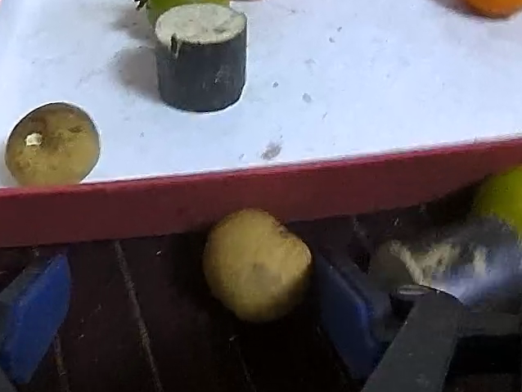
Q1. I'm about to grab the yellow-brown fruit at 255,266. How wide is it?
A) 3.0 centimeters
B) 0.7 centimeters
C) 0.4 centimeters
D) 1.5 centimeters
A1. A)

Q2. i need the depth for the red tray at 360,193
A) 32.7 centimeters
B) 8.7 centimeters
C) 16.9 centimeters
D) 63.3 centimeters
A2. C)

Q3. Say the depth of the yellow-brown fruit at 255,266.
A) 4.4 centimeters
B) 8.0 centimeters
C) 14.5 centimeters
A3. C)

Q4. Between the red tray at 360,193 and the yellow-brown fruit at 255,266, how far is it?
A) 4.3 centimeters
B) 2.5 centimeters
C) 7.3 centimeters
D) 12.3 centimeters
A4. A)

